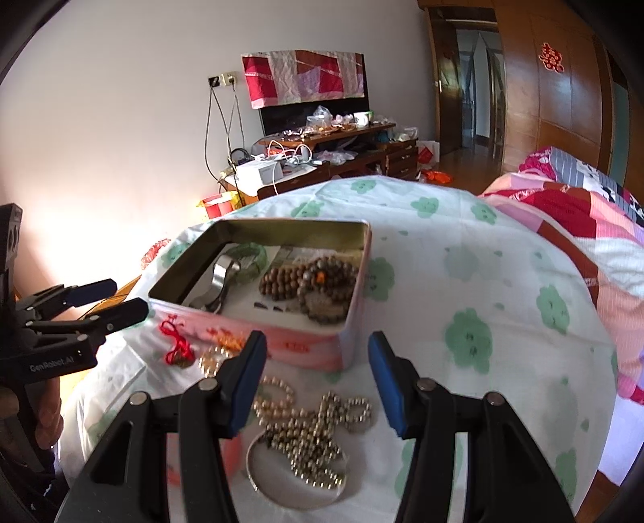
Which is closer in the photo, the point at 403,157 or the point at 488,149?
the point at 403,157

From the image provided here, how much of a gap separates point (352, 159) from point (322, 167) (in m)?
0.246

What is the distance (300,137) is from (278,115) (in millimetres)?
234

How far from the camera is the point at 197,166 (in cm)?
121.7

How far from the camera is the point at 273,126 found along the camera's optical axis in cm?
125.9

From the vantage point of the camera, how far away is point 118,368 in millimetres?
175

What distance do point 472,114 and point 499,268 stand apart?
4.513 meters

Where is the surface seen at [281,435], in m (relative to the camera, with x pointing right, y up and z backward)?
(-0.021, -0.106, -0.135)

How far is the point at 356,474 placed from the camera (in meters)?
0.113

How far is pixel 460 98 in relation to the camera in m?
2.383

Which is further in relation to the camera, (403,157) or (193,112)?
(403,157)

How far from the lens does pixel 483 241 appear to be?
0.256 m

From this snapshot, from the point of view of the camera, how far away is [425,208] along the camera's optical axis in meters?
0.333

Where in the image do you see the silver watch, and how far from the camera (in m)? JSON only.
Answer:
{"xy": [219, 282], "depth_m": 0.237}

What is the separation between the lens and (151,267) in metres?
0.290

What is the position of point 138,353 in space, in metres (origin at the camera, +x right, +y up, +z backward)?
(-0.176, -0.079, -0.191)

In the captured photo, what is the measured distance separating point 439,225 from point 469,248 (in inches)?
2.38

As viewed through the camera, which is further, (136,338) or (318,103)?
(318,103)
